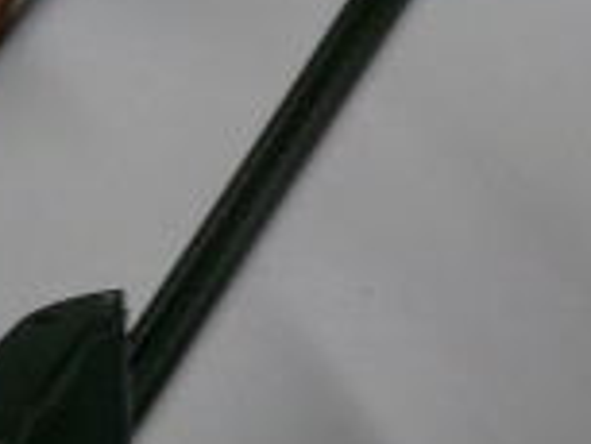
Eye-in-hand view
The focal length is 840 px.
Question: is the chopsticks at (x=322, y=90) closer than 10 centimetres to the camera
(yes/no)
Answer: No

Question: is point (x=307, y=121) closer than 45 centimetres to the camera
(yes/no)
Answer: Yes

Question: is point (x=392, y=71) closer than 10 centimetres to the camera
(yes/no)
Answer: No

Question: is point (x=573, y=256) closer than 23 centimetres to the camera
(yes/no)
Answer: Yes

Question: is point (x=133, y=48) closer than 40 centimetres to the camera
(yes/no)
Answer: Yes

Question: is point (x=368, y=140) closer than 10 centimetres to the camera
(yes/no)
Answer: No

